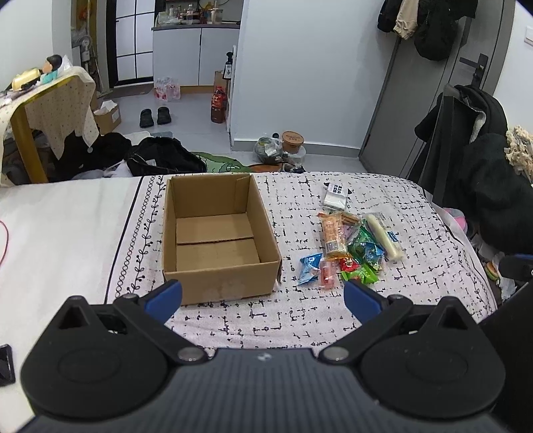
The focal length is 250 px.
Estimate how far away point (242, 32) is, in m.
1.08
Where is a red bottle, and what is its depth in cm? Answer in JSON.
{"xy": [218, 104], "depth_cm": 167.7}
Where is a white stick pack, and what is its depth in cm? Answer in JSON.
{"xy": [387, 238], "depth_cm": 46.6}
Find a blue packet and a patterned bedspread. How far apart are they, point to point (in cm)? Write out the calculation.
Blue packet: pixel (310, 266), depth: about 40.4 cm
Patterned bedspread: pixel (333, 316), depth: about 36.7 cm
Gap in the image plane: about 8.4 cm
Depth gap = 40.4 - 36.7 = 3.7 cm
Straight-line distance = sqrt(gap in the image plane^2 + depth gap^2) = sqrt(8.4^2 + 3.7^2) = 9.2 cm
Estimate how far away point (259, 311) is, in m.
0.36
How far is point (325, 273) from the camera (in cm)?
40.8
